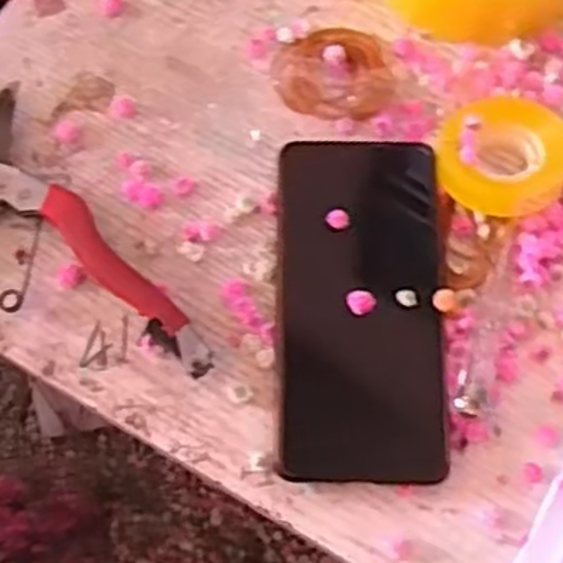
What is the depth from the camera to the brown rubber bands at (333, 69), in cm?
45.8
